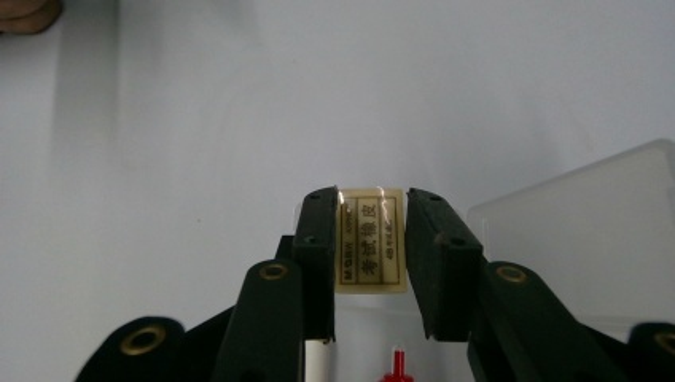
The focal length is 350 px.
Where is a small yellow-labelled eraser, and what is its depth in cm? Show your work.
Pixel: (371, 222)
Edges: (370, 190), (370, 292)
Size in the image = 292 − 190 = 102 px
Physical size ≈ 2.6 cm
Distance = focal length × physical size / size in the image = 350 × 2.6 / 102 = 8.9 cm
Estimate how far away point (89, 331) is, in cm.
16.1
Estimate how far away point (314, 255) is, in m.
0.072
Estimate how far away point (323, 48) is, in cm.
20.5
